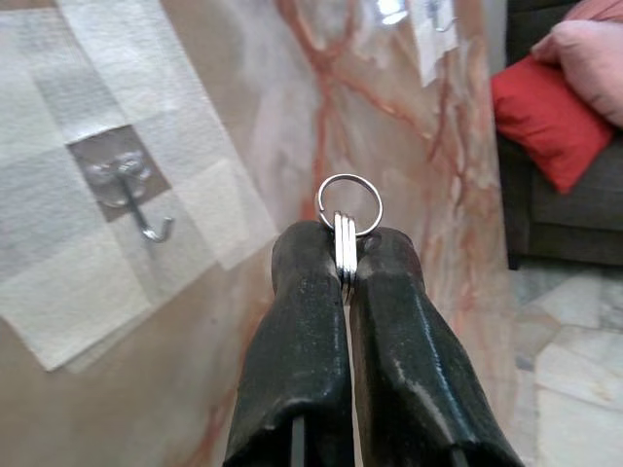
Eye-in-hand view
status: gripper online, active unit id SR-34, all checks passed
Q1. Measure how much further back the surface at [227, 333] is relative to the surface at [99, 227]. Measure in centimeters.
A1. That's about 4.1 cm.

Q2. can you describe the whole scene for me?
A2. a black gripper pinches some shiny metal rings near the middle of the view, over a brownish marbled surface with reddish veins. on the left a metal hook sits among strips of whitish tape, and part of another taped hook shows near the top. off to the right there's a dark sofa with red and pink cushions on a pale tiled floor.

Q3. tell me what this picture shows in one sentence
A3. a black two-fingered gripper is holding a small metal ring in front of a marbled surface with hooks taped to it.

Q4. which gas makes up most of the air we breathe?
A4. nitrogen

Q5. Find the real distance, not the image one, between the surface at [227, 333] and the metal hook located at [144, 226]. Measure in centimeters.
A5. Looks like 5.6 cm.

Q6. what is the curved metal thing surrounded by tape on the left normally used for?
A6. hanging things up

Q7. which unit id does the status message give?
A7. the active unit id is SR-34.

